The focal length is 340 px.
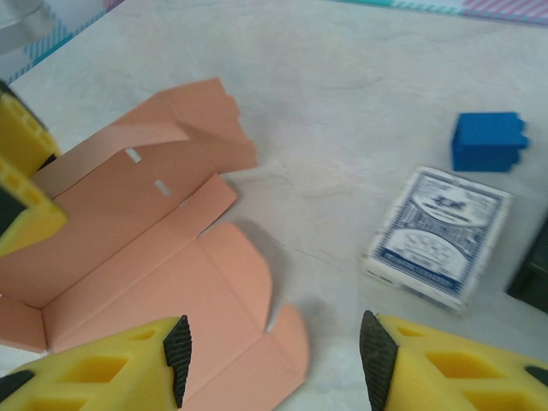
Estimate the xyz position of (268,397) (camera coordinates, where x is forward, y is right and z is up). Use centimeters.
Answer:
(20.7, -0.1, -11.8)

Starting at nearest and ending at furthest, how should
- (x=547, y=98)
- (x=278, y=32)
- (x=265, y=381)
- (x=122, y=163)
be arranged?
(x=265, y=381) → (x=122, y=163) → (x=547, y=98) → (x=278, y=32)

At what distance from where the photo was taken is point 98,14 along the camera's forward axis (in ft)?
2.121

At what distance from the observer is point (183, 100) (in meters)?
0.246

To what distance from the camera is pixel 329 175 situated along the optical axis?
0.947ft

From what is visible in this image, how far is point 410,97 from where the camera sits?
1.035ft

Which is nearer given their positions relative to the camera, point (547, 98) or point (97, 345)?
point (97, 345)

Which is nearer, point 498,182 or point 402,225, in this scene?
point 402,225

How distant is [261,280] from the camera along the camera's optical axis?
0.251 meters

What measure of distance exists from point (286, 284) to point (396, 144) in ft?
0.504

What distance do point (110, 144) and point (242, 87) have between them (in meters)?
0.202

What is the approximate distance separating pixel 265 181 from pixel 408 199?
12.2 centimetres

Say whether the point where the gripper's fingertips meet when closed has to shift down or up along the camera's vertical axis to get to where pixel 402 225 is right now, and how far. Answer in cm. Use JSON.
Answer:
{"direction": "up", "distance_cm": 2.2}

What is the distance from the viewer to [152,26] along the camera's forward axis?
532 mm

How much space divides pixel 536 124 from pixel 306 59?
9.20 inches

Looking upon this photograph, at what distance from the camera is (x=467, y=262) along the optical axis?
0.203 meters

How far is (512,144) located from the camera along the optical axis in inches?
8.95

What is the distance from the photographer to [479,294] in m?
0.209

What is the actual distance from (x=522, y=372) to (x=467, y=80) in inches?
12.61

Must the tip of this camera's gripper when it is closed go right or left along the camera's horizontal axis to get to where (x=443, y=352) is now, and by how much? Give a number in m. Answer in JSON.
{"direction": "right", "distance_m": 0.034}

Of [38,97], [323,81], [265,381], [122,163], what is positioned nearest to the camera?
[265,381]

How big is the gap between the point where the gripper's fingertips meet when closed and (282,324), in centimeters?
14.4

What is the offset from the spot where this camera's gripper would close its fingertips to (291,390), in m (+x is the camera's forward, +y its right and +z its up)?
(0.114, 0.012, -0.078)

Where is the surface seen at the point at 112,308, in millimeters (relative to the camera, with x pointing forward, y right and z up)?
(268, -126, -82)

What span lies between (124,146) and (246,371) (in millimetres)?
169

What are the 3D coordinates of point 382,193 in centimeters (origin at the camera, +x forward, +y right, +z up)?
(26.7, 8.9, 1.1)

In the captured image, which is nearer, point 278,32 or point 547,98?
point 547,98
